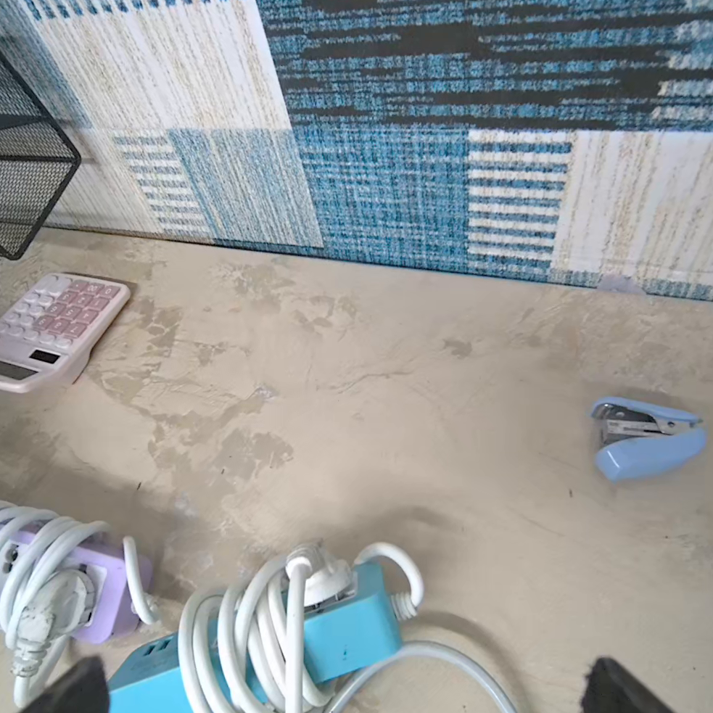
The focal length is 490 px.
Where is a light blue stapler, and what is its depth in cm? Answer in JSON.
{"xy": [653, 437], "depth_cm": 29.7}
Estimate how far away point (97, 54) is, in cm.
40.2
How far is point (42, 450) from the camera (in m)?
0.431
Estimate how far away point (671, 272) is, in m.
0.372
